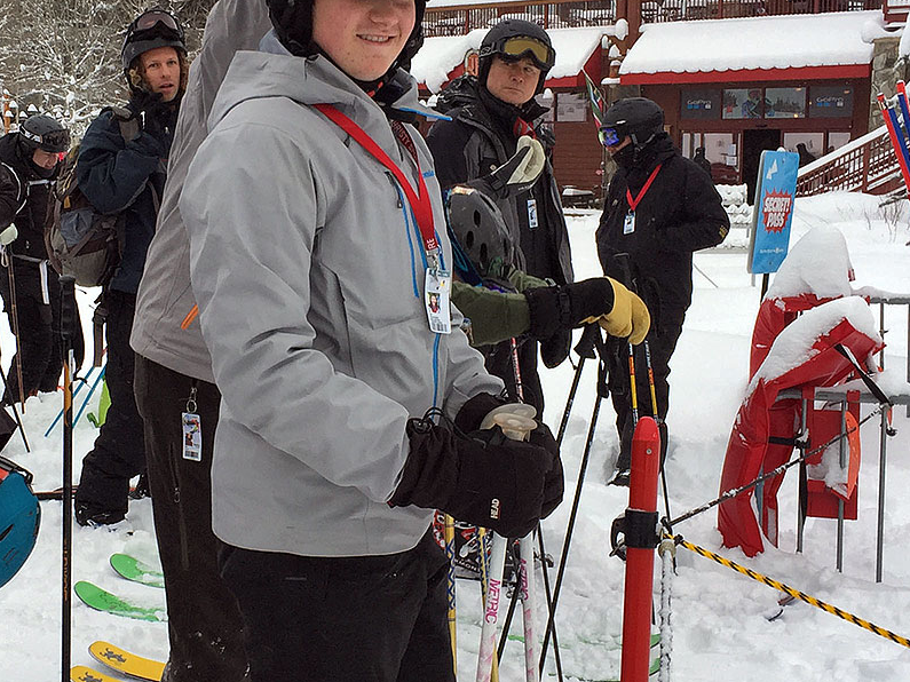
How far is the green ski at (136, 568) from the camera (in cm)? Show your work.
Endpoints: (108, 560), (163, 581)
Physical size ≈ 24.8 cm
Apparent size = √((163 - 108)² + (581 - 560)²) = 59 px
Focal length ≈ 1110 px
Distance = focal length × physical size / apparent size = 1110 × 24.8 / 59 = 466.6 cm
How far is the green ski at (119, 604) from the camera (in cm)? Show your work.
Endpoints: (74, 589), (163, 621)
Physical size ≈ 37.3 cm
Apparent size = √((163 - 74)² + (621 - 589)²) = 95 px
Distance = focal length × physical size / apparent size = 1110 × 37.3 / 95 = 435.8 cm
